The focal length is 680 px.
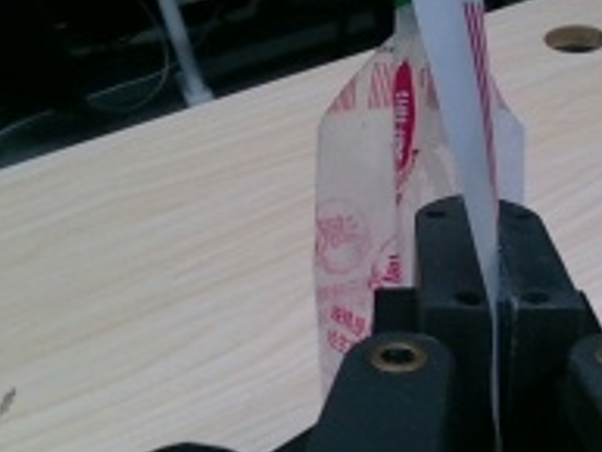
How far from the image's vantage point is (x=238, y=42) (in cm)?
198.5

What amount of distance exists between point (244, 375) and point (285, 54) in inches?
65.62

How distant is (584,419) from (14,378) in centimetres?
34.5

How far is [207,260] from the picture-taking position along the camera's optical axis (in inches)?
15.77

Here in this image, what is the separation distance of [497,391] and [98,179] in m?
0.44

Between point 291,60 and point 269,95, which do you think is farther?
point 291,60

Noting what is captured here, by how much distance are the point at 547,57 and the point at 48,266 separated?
0.38 meters

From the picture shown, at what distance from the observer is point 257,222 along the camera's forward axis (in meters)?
0.42

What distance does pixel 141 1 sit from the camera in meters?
1.85

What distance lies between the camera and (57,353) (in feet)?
1.21

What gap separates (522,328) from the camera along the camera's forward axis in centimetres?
7.7

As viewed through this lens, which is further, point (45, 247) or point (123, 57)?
point (123, 57)

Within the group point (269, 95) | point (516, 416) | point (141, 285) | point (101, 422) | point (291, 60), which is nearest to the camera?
point (516, 416)

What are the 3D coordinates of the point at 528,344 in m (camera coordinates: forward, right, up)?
(0.077, 0.027, -0.014)

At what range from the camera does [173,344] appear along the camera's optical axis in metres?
0.36

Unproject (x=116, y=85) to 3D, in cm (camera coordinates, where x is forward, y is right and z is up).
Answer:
(197.4, -48.4, 37.8)

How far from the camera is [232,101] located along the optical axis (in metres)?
0.54

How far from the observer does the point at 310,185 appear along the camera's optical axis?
1.427 feet

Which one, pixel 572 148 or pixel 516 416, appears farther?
pixel 572 148

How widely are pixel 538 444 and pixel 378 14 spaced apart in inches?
47.36

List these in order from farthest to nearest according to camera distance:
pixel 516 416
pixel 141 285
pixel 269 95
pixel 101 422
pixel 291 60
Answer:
1. pixel 291 60
2. pixel 269 95
3. pixel 141 285
4. pixel 101 422
5. pixel 516 416

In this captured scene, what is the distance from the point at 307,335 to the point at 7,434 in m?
0.14

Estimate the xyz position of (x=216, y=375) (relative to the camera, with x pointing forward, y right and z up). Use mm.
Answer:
(335, -39, -72)
